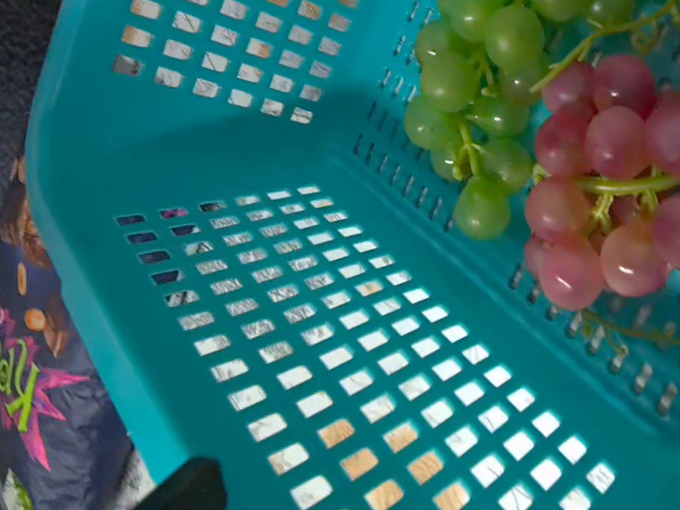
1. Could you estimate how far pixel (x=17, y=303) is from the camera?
40 centimetres.
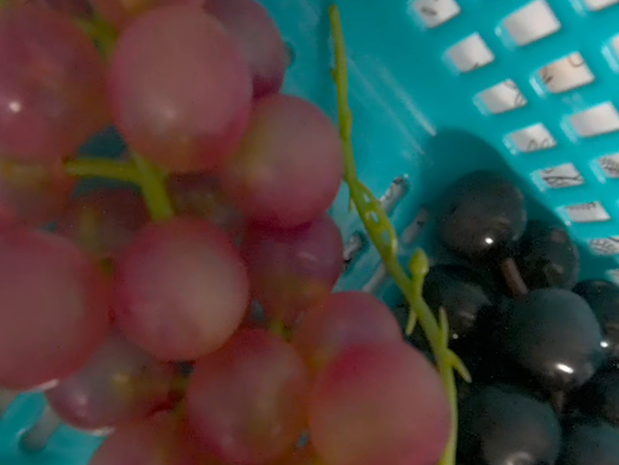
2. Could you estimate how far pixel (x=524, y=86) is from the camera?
10 centimetres.
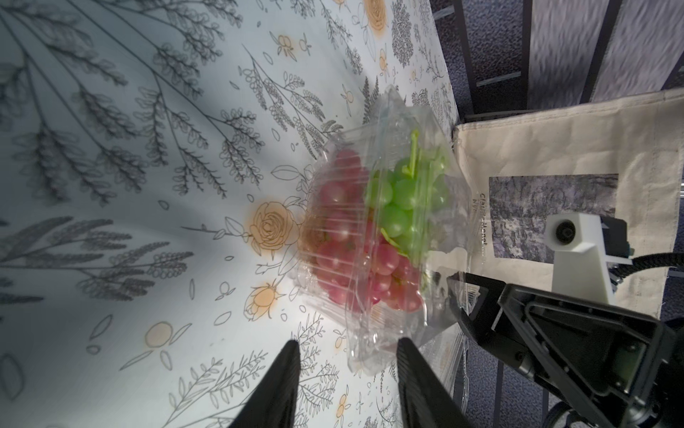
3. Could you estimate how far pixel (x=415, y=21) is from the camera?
28 centimetres.
